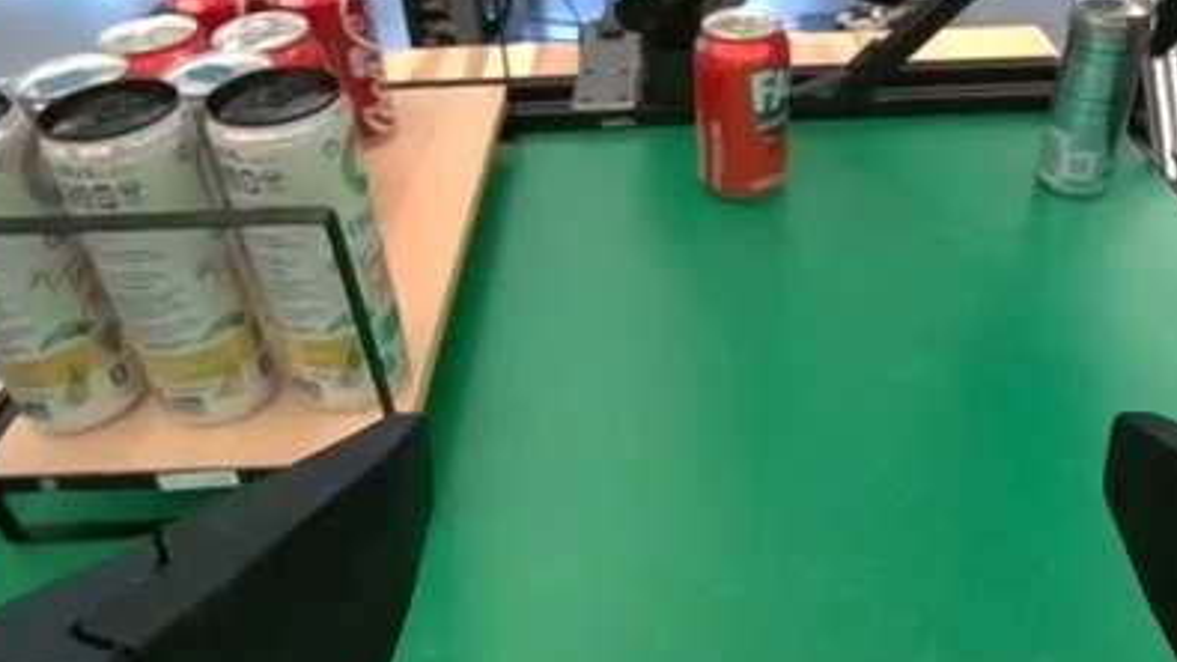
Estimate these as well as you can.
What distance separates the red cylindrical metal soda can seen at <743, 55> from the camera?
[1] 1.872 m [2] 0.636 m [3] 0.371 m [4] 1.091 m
[2] 0.636 m
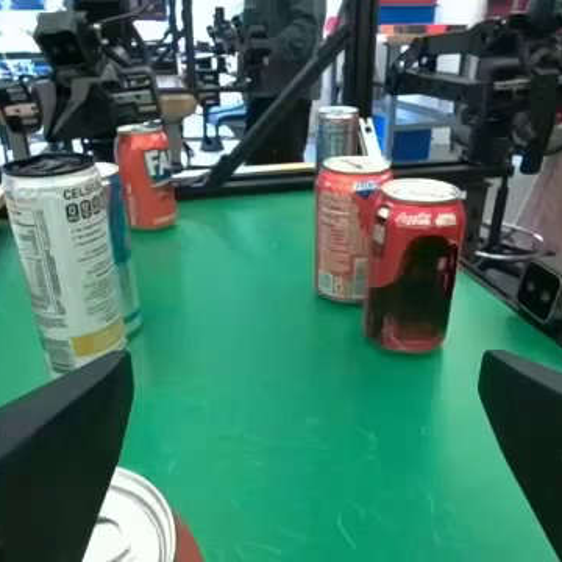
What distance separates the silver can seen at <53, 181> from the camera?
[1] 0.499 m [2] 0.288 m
[2] 0.288 m
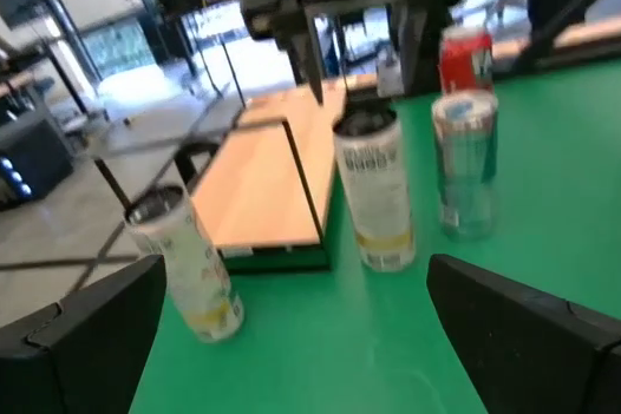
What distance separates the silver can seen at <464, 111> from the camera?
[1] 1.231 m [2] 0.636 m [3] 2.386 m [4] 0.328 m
[4] 0.328 m
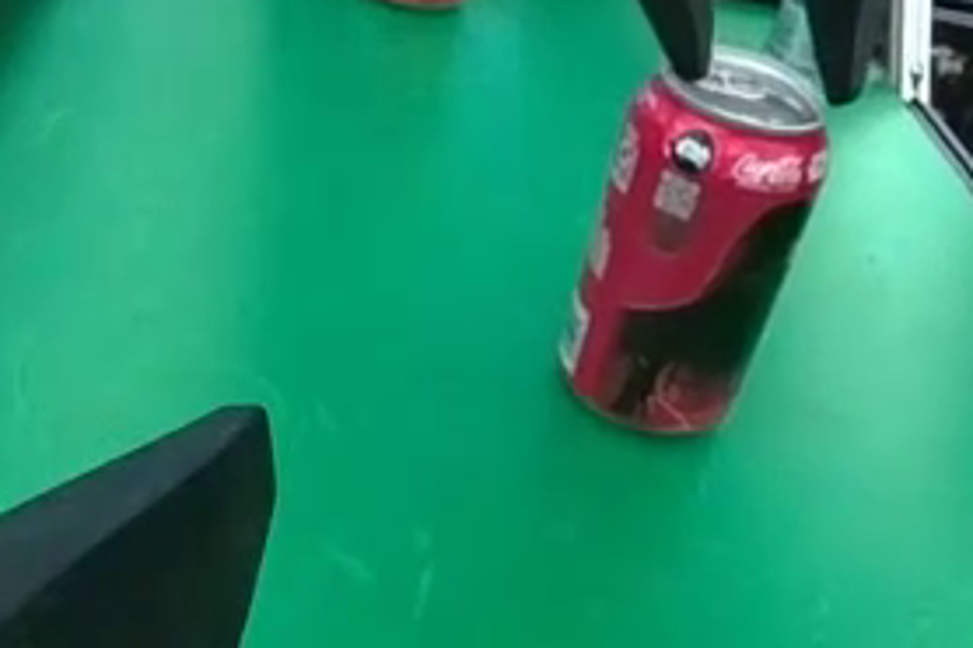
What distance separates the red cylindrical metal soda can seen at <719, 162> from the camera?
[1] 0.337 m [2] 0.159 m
[1] 0.337 m
